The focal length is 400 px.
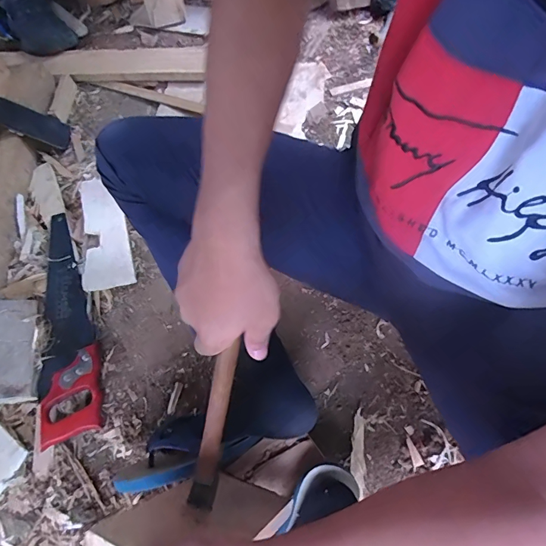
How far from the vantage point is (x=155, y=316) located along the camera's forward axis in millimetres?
707

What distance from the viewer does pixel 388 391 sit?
602 mm

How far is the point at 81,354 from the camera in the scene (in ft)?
2.15

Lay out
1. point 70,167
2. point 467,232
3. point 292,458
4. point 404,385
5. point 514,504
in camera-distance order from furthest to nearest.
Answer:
point 70,167 > point 404,385 > point 292,458 > point 467,232 > point 514,504

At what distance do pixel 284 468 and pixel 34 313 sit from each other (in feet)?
1.59

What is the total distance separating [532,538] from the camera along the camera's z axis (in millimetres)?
187

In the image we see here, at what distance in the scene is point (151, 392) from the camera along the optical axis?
65.5 centimetres

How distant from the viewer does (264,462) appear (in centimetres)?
54.3

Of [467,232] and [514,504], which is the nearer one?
[514,504]

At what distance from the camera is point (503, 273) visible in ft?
0.92

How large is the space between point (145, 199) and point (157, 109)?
1.697 ft

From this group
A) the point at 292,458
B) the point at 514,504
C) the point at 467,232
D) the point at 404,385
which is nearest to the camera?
the point at 514,504

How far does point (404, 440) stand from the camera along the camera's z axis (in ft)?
1.86

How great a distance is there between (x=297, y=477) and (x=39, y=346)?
0.44m

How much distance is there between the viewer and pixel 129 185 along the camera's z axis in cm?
48.2

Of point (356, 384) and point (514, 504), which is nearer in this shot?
point (514, 504)

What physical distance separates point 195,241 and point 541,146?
8.70 inches

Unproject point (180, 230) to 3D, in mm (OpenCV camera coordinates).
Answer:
(-120, -56, 528)

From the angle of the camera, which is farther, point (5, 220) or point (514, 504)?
point (5, 220)

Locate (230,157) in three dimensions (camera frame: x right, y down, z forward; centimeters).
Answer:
(-2.8, -7.7, 27.0)

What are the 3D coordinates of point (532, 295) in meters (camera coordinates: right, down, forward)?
(0.182, 0.016, 0.285)

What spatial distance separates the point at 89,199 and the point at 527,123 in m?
0.73

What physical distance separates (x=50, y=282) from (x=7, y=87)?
465 mm
